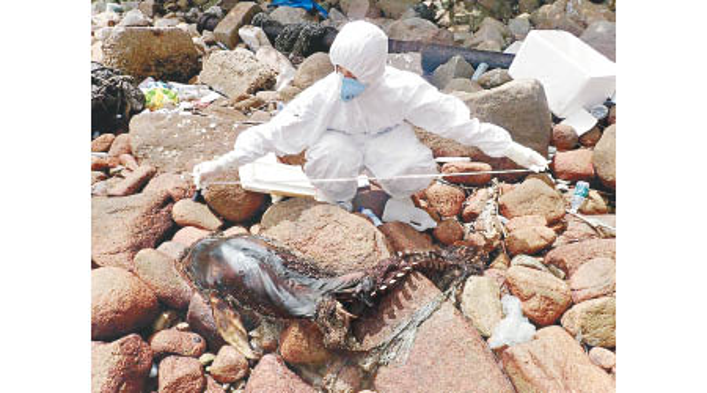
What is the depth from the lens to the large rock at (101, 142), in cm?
142.5
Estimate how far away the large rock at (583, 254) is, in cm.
121.6
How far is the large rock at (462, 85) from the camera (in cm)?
139.0
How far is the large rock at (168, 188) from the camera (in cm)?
134.4
